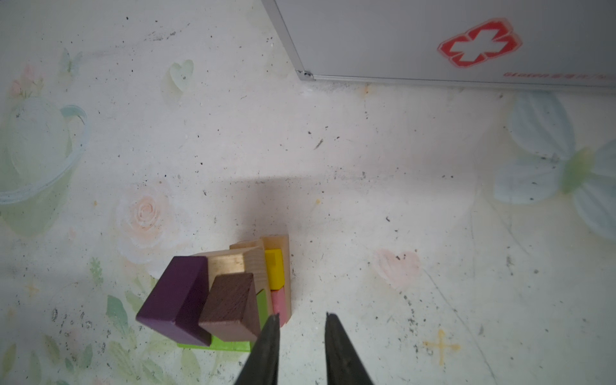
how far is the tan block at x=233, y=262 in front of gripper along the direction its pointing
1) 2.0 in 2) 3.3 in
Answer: 1)
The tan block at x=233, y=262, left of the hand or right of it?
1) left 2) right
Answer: 1)
